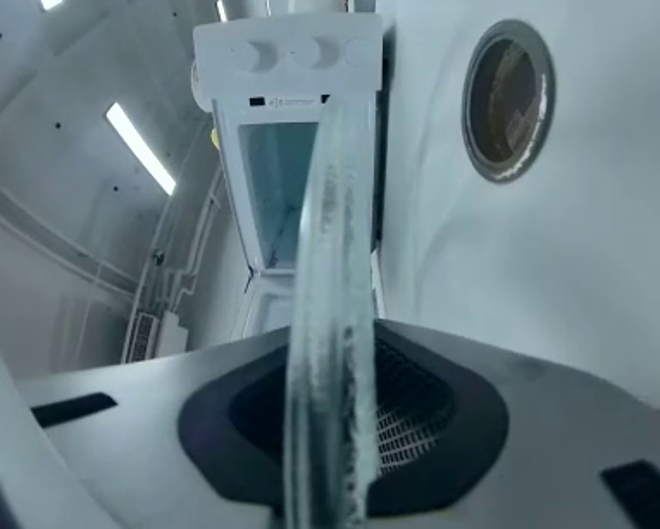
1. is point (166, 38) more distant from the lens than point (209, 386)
Yes.
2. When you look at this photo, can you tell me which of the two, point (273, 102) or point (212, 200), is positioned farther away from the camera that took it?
Point (212, 200).
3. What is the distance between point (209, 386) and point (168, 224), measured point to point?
~352.8 centimeters.
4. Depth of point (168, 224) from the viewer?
~295.9 centimeters.
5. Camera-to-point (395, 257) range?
~34.7 centimeters.
